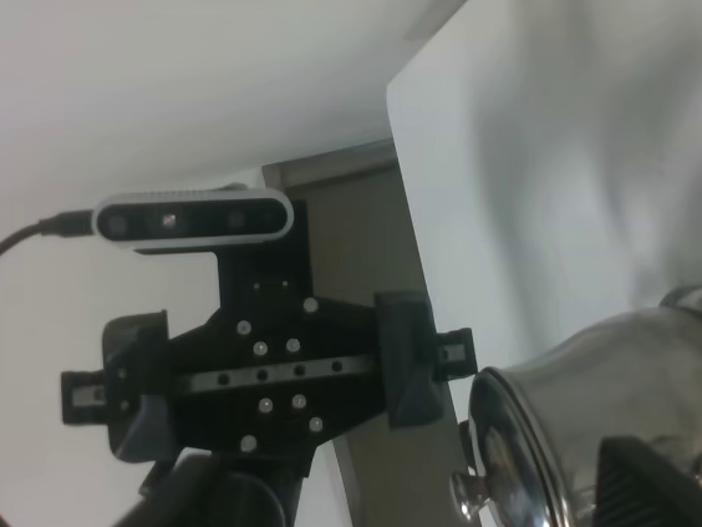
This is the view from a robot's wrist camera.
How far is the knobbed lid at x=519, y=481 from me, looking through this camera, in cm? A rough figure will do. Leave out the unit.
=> 23
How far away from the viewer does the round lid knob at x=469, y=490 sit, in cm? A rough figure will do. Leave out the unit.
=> 25
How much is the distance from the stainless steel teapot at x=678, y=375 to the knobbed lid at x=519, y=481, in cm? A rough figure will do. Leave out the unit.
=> 6
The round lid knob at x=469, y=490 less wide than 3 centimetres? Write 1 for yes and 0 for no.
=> 1
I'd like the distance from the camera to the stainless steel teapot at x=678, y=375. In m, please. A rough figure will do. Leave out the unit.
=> 0.24
